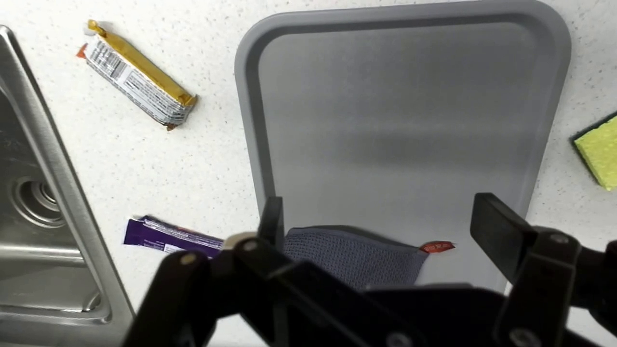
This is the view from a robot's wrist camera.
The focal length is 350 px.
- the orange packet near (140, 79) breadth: 4.3cm
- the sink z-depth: 47.5cm
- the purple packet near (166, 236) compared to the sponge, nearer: the sponge
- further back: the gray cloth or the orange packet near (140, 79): the gray cloth
